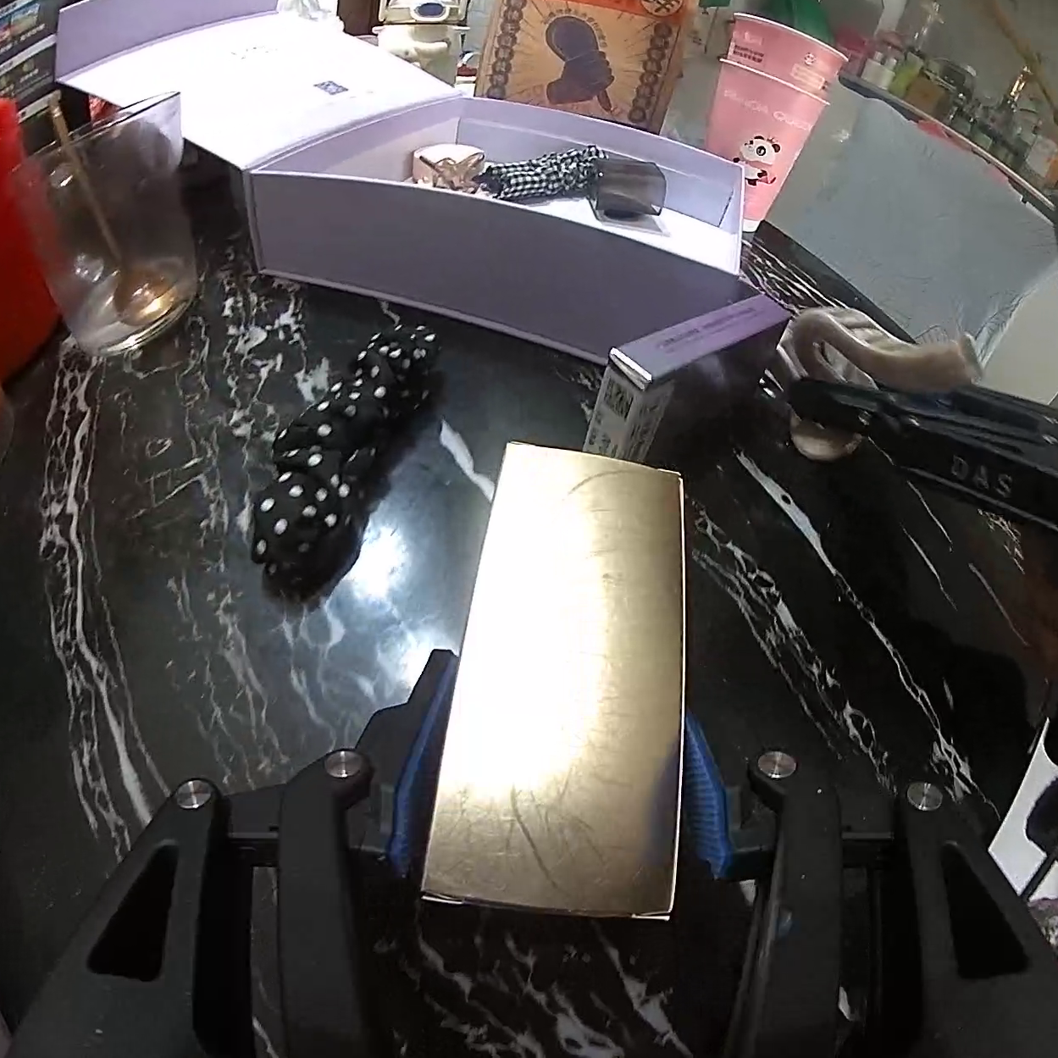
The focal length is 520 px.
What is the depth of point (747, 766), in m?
0.076
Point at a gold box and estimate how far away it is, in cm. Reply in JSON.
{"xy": [563, 746], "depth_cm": 8.3}
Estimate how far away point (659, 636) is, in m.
0.096
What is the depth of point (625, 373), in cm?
13.1
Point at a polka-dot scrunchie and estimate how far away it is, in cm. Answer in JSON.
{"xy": [304, 524], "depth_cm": 12.4}
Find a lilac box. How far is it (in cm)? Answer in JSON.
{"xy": [318, 119], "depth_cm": 20.1}
